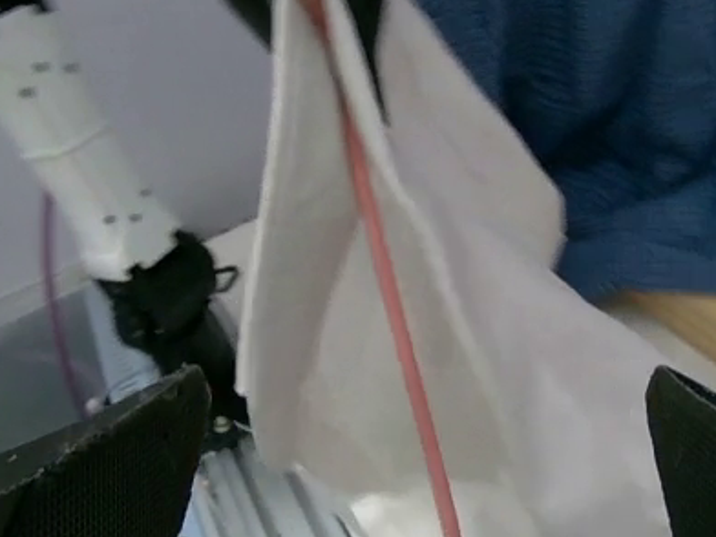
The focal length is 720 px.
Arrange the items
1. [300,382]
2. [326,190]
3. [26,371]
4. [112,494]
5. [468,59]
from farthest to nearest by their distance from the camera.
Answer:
[26,371]
[468,59]
[300,382]
[326,190]
[112,494]

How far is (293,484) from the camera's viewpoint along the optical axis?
0.550m

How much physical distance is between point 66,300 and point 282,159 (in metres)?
0.756

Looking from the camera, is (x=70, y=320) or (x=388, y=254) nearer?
(x=388, y=254)

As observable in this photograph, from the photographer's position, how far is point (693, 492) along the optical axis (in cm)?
11.9

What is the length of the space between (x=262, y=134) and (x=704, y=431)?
2.768 feet

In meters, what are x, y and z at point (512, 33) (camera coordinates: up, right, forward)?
(0.172, 0.113, 0.517)

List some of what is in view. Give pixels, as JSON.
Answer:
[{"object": "shirt", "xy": [479, 439]}, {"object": "hanger wire", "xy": [388, 293]}]

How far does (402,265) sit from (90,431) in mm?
97

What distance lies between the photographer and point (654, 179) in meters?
0.614

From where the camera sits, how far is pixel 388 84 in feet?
0.683

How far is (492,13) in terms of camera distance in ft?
1.532

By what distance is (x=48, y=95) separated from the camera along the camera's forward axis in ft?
1.634

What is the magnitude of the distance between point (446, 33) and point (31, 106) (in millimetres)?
277

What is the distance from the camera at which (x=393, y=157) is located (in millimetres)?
185

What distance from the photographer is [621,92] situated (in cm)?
56.4

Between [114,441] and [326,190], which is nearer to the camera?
[114,441]

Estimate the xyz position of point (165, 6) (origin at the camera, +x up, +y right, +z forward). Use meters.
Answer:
(0.284, -0.207, 0.806)
